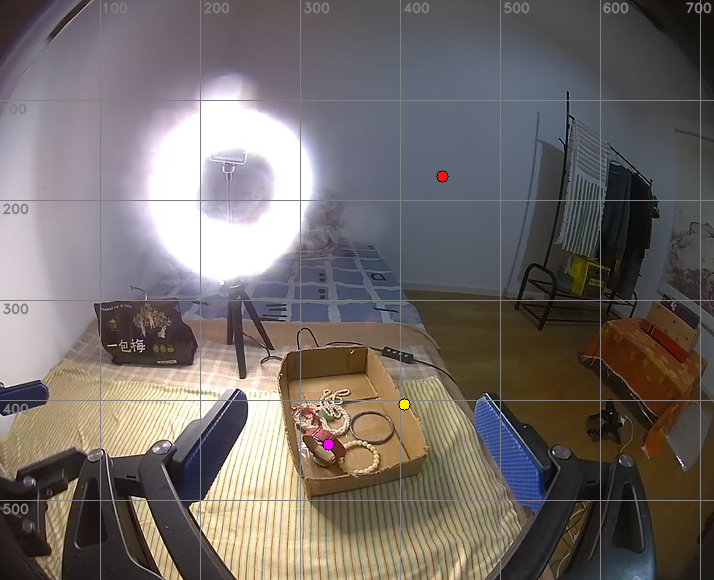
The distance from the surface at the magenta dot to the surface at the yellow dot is one hundred thirty-five millimetres.
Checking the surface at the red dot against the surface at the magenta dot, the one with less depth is the surface at the magenta dot.
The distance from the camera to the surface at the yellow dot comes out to three hundred ninety-four millimetres.
